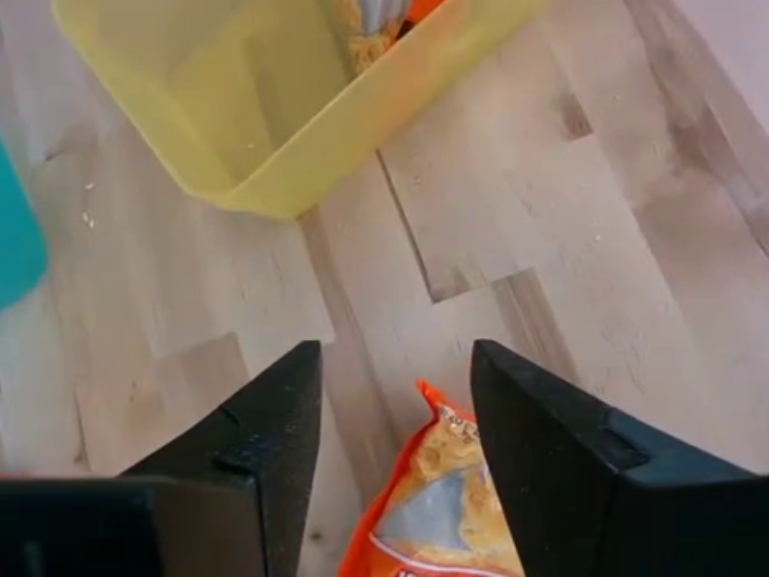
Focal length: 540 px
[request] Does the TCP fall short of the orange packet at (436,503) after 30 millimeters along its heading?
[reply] Yes.
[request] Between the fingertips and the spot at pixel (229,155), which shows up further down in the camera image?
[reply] The fingertips.
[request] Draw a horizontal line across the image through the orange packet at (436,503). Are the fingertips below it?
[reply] No.
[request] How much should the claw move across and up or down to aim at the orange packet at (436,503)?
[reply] Right: 16 millimeters / down: 76 millimeters.
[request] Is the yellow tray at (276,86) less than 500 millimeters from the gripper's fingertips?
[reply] Yes.
